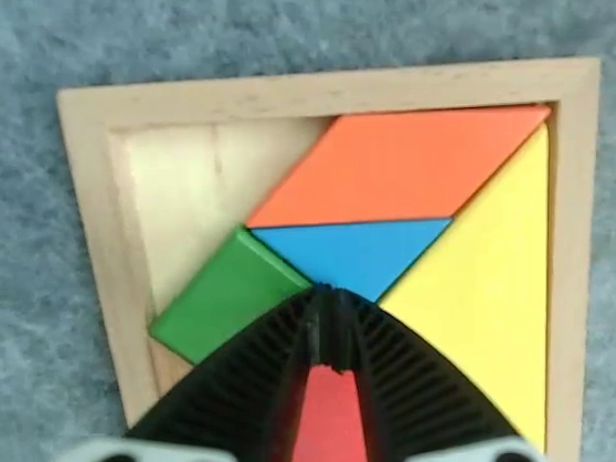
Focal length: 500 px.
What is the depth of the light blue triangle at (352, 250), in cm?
12.9
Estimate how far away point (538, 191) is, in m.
0.120
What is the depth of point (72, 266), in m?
0.126
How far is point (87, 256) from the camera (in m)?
0.125
